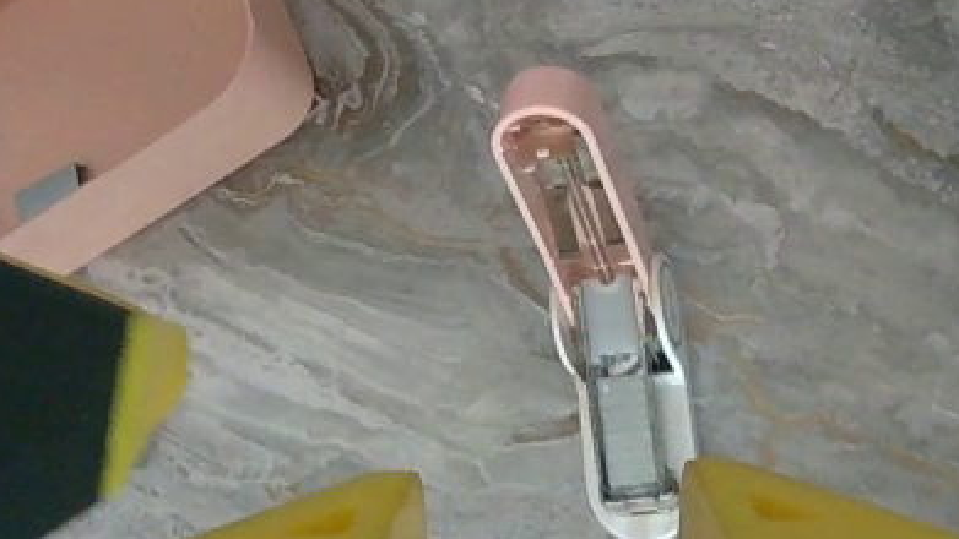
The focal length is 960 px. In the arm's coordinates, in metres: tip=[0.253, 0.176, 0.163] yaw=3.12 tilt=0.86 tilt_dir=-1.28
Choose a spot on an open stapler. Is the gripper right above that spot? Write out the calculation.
Open stapler: pixel (602, 297)
Going straight down, the gripper lands at: (773, 511)
Offset right in the picture ≈ -0.032 m
Offset up in the picture ≈ 0.049 m
Picture right, in the arm's axes = (cos(yaw), sin(yaw)) = (cos(3.12), sin(3.12)) = (-1.000, 0.022)
Picture up, in the arm's axes = (-sin(yaw), cos(yaw)) = (-0.022, -1.000)
Move = offset right * picture right + offset up * picture up = -0.032 * (-1.000, 0.022) + 0.049 * (-0.022, -1.000) = (0.031, -0.050) m
New position = tip + move = (0.253, 0.176) + (0.031, -0.050) = (0.284, 0.126) m
Distance to move = sqrt(0.031^2 + (-0.050)^2) = 0.059 m
Lined up (within 0.02 m)? 0.059 >= 0.02, so no
